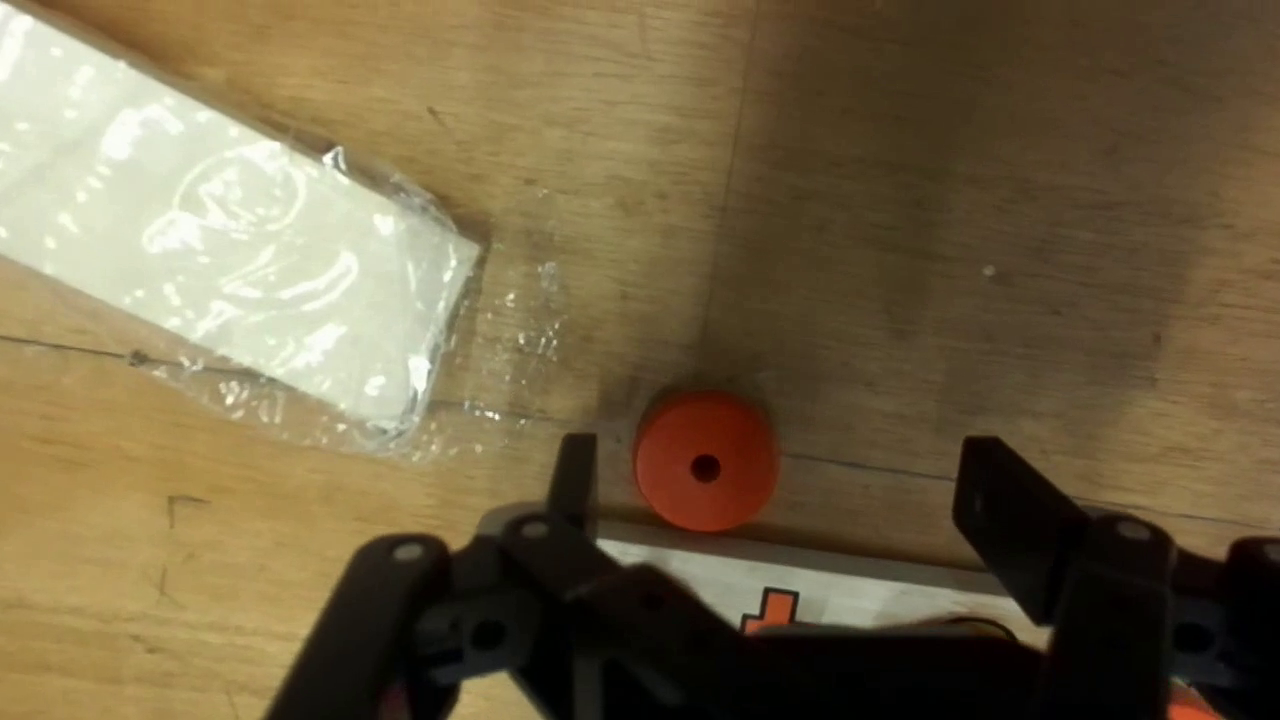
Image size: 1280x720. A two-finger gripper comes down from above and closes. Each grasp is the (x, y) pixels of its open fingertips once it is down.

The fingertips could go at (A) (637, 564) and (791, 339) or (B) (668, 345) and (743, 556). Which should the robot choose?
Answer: A

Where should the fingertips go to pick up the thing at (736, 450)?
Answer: [[594, 459], [822, 450]]

